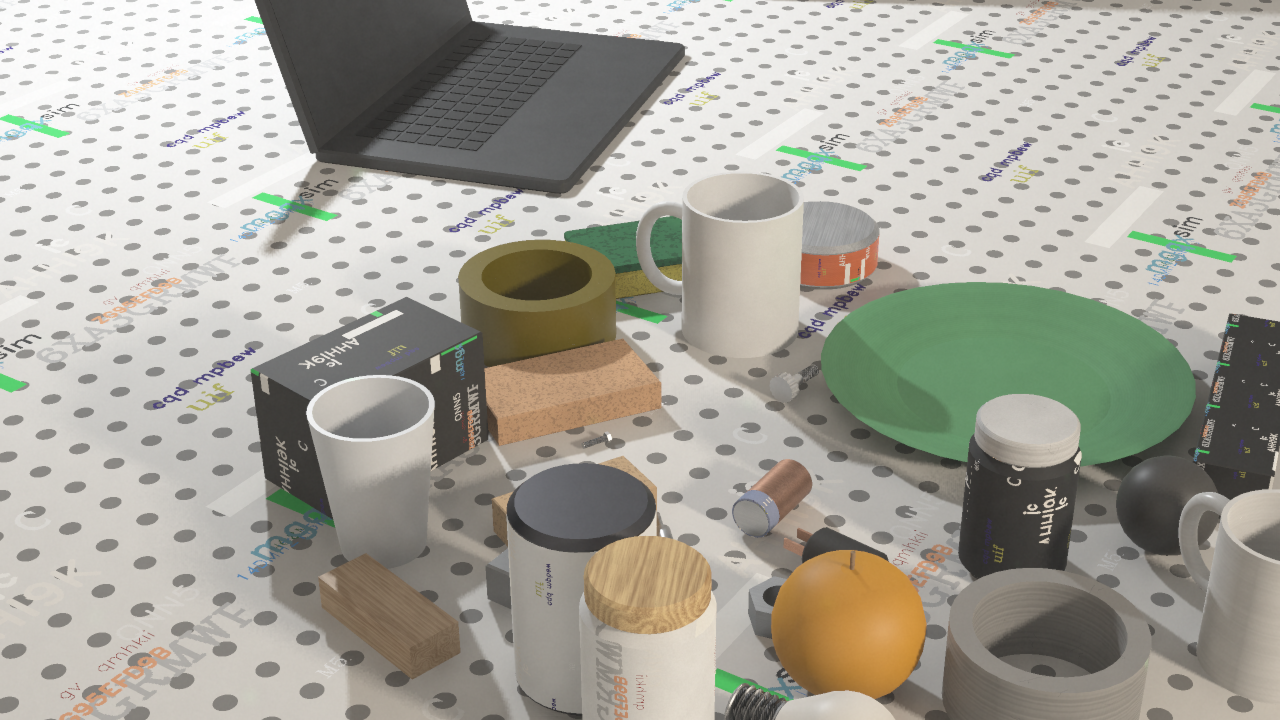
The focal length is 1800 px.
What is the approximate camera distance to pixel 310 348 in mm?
1082

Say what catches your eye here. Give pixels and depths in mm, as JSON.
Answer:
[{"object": "battery", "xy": [772, 498], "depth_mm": 1039}]

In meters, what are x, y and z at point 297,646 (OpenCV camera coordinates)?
(-0.183, 0.153, 0.963)

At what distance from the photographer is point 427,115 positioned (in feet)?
5.152

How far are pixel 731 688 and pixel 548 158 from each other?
66.5 centimetres

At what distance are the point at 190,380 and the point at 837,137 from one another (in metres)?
0.622

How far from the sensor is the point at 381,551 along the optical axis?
101.4 centimetres

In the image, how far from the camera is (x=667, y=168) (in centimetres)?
150.1

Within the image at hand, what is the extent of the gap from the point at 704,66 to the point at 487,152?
0.296 metres

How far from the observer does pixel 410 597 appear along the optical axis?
0.965m

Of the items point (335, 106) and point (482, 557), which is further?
point (335, 106)

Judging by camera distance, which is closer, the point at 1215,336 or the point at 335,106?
the point at 1215,336

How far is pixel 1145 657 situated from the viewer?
0.876 metres

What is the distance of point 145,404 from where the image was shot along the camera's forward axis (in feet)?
3.869

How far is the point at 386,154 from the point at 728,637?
0.674 m

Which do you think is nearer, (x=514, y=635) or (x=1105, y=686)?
(x=1105, y=686)

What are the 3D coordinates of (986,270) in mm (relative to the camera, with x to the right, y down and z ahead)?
(258, -67, 1336)

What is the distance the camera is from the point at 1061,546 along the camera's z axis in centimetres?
98.8
